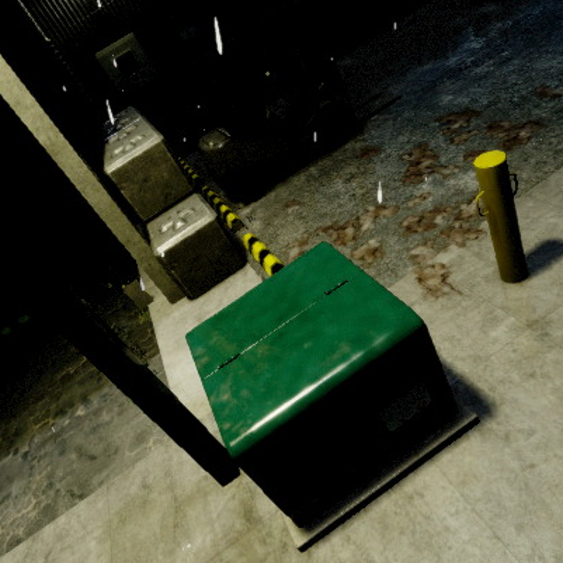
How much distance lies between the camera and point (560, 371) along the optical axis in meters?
3.23

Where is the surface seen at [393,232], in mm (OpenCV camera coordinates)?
(1327, -602, 5401)

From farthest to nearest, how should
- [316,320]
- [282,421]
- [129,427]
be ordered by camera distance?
[129,427], [316,320], [282,421]

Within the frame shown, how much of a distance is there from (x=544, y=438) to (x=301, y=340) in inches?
65.3

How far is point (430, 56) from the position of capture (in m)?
9.03

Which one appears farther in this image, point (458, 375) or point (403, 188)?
point (403, 188)

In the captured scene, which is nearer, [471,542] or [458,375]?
[471,542]

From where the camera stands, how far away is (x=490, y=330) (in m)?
3.70

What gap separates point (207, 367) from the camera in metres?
3.16

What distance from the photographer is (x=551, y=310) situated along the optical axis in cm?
359

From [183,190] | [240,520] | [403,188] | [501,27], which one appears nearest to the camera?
[240,520]

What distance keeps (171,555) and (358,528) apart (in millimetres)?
1476

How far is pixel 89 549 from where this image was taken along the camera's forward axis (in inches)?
151

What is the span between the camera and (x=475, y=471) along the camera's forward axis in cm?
300

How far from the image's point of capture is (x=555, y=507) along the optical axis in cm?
269

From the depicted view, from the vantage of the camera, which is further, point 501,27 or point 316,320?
point 501,27

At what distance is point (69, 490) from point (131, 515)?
181 cm

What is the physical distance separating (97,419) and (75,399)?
0.89m

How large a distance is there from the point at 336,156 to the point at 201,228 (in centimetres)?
296

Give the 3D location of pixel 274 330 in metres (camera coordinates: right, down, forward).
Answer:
(-0.06, 0.33, 3.14)

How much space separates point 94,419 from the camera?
6.07 m

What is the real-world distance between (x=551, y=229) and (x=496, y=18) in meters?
7.02

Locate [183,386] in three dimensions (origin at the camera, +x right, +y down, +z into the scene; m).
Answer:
(-1.14, 1.19, 5.17)
